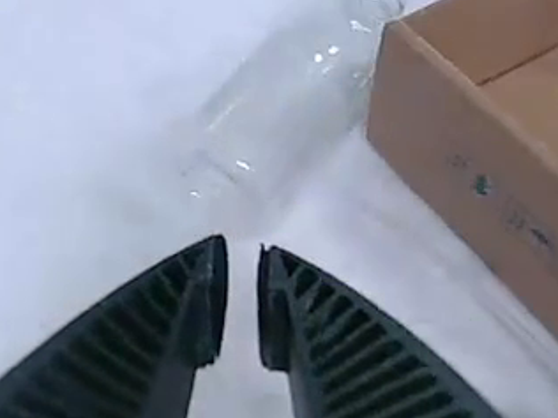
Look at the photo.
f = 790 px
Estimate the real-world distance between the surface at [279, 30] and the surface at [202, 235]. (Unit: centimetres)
They're about 10.2cm apart.
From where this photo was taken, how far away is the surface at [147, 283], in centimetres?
Somewhere near 12.1cm.
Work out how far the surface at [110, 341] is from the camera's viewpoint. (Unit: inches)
Looks like 4.2in.
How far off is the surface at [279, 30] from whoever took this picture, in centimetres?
The camera is 31.2cm from the surface at [279, 30].
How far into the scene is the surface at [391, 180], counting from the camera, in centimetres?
26.9cm.
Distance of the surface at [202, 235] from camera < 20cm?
no
